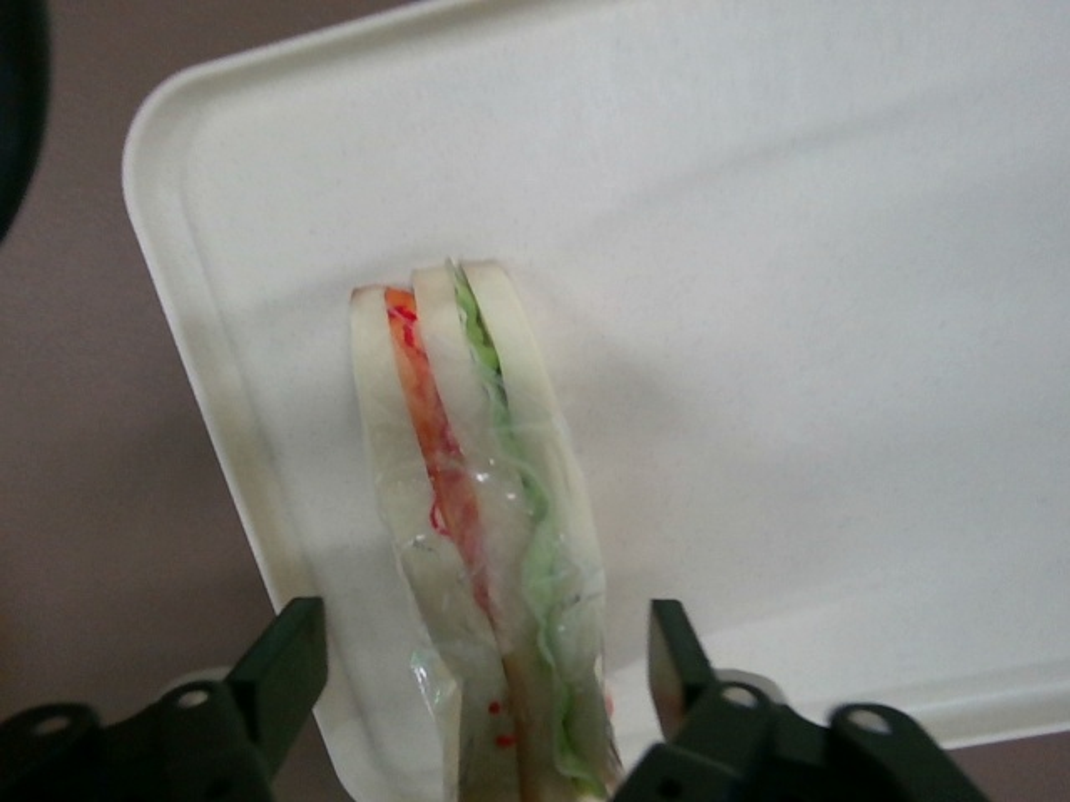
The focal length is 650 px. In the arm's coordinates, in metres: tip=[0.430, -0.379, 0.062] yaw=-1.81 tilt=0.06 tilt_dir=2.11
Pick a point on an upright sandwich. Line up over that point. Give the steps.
Upright sandwich: pixel (477, 537)
Where the gripper would land: (491, 617)
Gap right in the image ~ -0.001 m
Gap up in the image ~ 0.026 m
Image right, in the arm's axes = (cos(yaw), sin(yaw)) = (cos(-1.81), sin(-1.81)) = (-0.237, -0.972)
Image up, in the arm's axes = (-sin(yaw), cos(yaw)) = (0.972, -0.237)
Move = gap right * image right + gap up * image up = -0.001 * (-0.237, -0.972) + 0.026 * (0.972, -0.237) = (0.026, -0.005) m
Target = tip + move = (0.430, -0.379) + (0.026, -0.005) = (0.456, -0.384) m
Distance to move = sqrt(0.026**2 + (-0.005)**2) = 0.026 m
Lined up already (within 0.02 m)? 0.026 >= 0.02, so no
